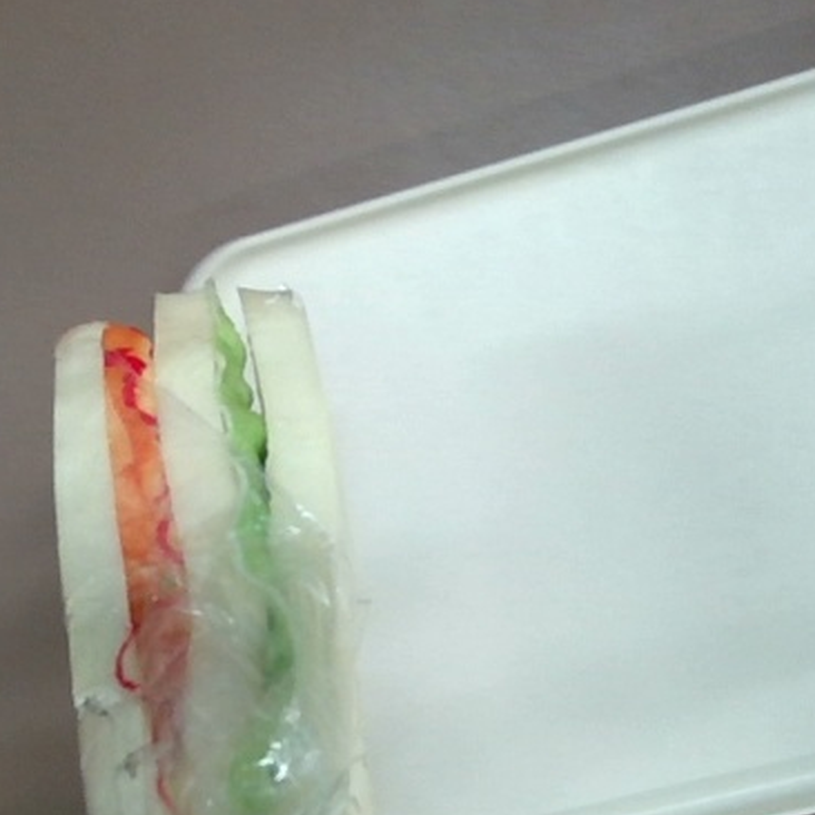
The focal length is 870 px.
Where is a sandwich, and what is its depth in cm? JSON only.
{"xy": [203, 635], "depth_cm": 12.7}
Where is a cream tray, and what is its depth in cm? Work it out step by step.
Location: (704, 499)
Endpoints: (598, 137), (800, 814)
Span in the image = √((800 - 598)² + (814 - 137)²) = 706 px
Physical span ≈ 27.2 cm
Distance from the camera = focal length × physical span / span in the image = 870 × 27.2 / 706 = 33.5 cm
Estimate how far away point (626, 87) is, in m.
0.298
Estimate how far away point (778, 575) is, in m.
0.326
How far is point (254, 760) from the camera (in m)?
0.119
